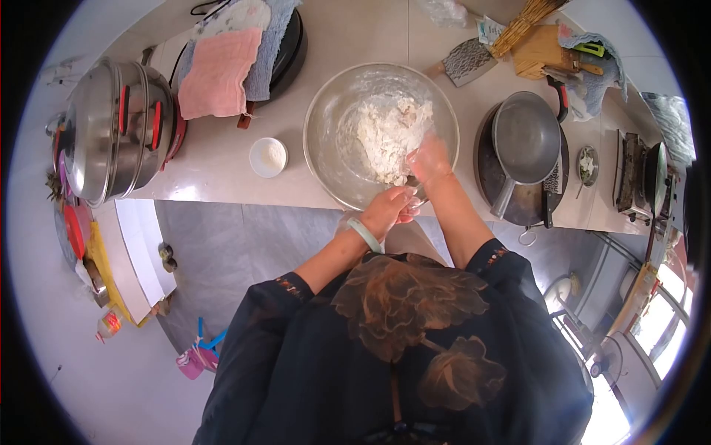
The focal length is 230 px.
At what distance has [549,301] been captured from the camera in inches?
50.27

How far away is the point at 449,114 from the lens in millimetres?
396

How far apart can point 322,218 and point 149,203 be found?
4.523ft

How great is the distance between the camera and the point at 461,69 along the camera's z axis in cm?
41.1

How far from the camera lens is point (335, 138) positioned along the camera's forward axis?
0.491 m

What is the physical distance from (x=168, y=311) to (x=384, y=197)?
1.895 m

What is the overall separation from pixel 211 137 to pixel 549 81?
965mm

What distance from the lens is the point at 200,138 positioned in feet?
1.618

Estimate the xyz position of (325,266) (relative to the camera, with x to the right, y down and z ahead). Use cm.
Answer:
(-4.3, 7.5, 34.3)

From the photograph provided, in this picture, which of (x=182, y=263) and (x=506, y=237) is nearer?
(x=506, y=237)

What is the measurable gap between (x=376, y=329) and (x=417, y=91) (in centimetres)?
45.2

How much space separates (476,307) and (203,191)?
69.5 cm

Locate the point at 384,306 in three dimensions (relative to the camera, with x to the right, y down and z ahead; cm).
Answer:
(3.2, 9.2, 22.3)

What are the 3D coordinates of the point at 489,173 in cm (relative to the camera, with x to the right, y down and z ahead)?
(31.4, -10.0, 45.2)

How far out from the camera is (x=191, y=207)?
4.064ft

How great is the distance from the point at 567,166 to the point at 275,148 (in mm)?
786

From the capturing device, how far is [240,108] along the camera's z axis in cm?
33.5

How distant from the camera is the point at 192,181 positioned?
1.793 feet

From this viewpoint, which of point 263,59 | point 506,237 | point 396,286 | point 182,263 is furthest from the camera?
point 182,263

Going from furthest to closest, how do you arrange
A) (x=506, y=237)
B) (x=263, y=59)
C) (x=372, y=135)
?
(x=506, y=237)
(x=372, y=135)
(x=263, y=59)

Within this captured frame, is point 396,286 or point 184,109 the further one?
point 184,109

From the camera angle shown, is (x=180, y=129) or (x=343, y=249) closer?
(x=343, y=249)

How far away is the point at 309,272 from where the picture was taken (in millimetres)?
338
